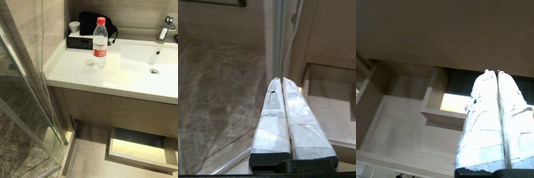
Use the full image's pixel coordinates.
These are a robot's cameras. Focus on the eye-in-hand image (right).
Depth order question: does the surface at 407,52 come after the pulled-out drawer at 407,135 going away from the camera? No
which is nearer, the surface at 416,138 or the surface at 415,31 The surface at 415,31
Depth of the surface at 376,73 from the viewer? 0.803 m
